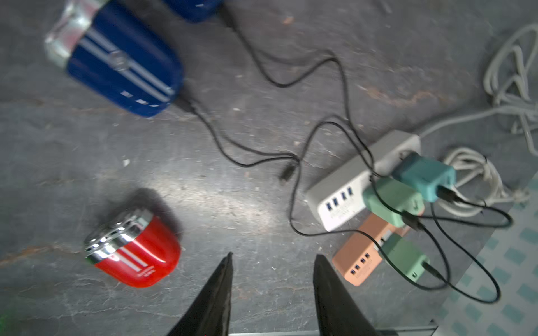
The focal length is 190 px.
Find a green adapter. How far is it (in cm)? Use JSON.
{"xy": [402, 252], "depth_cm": 26.3}
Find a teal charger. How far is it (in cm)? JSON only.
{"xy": [423, 173], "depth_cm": 21.4}
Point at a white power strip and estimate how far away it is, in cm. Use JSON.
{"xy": [335, 201], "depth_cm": 22.3}
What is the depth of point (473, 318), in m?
0.513
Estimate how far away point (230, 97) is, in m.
0.178
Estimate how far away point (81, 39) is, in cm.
11.1
